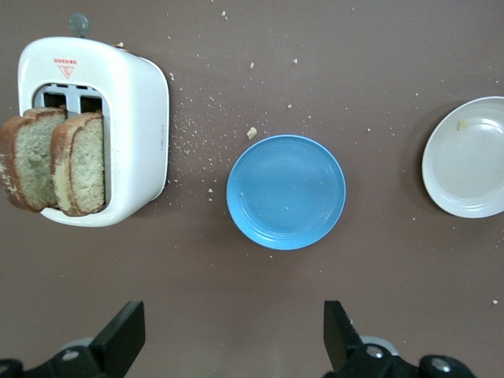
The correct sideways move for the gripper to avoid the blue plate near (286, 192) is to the left.
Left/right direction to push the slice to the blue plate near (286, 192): right.
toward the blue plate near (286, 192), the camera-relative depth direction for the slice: farther
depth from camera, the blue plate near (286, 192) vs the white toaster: farther
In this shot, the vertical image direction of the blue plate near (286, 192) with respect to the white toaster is down.
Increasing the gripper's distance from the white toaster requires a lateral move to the right.
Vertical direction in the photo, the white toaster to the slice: down.
